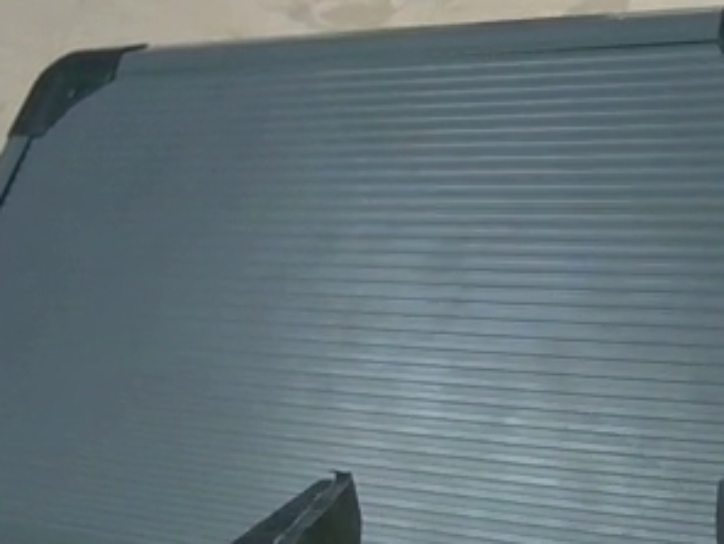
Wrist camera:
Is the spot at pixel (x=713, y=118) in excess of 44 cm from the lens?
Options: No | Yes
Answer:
No
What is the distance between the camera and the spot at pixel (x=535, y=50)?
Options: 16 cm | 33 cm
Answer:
33 cm
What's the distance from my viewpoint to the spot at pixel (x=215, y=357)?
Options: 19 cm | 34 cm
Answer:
34 cm
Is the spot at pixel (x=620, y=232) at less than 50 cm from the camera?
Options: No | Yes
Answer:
Yes
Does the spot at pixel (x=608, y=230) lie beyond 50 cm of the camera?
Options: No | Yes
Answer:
No
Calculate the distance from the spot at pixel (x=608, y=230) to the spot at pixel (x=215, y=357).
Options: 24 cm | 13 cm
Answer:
13 cm
